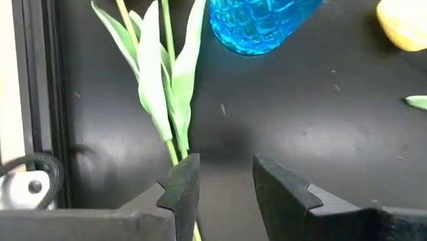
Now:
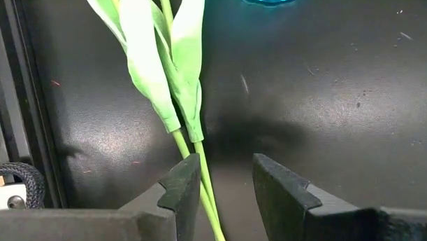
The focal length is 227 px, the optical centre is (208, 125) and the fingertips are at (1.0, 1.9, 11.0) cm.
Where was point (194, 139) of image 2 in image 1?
[182, 148]
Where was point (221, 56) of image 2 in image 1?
[207, 88]
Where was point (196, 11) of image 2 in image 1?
[192, 57]
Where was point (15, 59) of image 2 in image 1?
[50, 76]
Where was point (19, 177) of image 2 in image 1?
[45, 165]
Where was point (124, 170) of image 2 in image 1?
[122, 168]
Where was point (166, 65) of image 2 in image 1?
[167, 91]
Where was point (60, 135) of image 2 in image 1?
[74, 136]
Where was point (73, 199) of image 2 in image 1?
[78, 189]
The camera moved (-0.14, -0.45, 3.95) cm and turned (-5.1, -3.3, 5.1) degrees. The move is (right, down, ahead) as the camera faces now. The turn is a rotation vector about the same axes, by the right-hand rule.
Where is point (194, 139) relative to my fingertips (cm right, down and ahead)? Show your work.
In image 1: (182, 148)
Lens distortion: small
With the camera's turn undone = (182, 148) rotated by (5.1, 3.3, -5.1) degrees = (196, 129)
Shift in y = 129 - 139 = -10 px
Pixels from centre = 129 - 125 = 4 px
Depth = (focal length * move down - pixels from centre * move ahead) / shift = (227 * (-0.45) - 4 * 3.95) / (-10) = (-102.15 - 15.8) / (-10) = -117.95 / (-10) = 11.8 cm
Right of the camera = (x - centre x) * depth / focal length = (194 - 208) * 11.8 / 227 = -0.7 cm
Down from the camera = (y - centre y) * depth / focal length = (139 - 125) * 11.8 / 227 = 0.7 cm
Offset = (right, down, depth) - fingertips = (-0.7, 0.7, 11.8) - (1.0, 1.9, 11.0) = (-1.7, -1.2, 0.8) cm
Is that point where the fingertips would close? maybe
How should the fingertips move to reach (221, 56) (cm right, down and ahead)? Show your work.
In image 1: (207, 88)
Lens distortion: small
With the camera's turn undone = (207, 88) rotated by (5.1, 3.3, -5.1) degrees = (216, 67)
Shift in y = 67 - 56 = 11 px
Pixels from centre = 67 - 125 = -58 px
Depth = (focal length * move down - pixels from centre * move ahead) / shift = (227 * (-0.45) - (-58) * 3.95) / 11 = (-102.15 - (-229.1)) / 11 = 126.95 / 11 = 11.5 cm
Right of the camera = (x - centre x) * depth / focal length = (221 - 208) * 11.5 / 227 = 0.7 cm
Down from the camera = (y - centre y) * depth / focal length = (56 - 125) * 11.5 / 227 = -3.5 cm
Offset = (right, down, depth) - fingertips = (0.7, -3.5, 11.5) - (1.0, 1.9, 11.0) = (-0.3, -5.4, 0.5) cm
Is that point where the fingertips would close? no
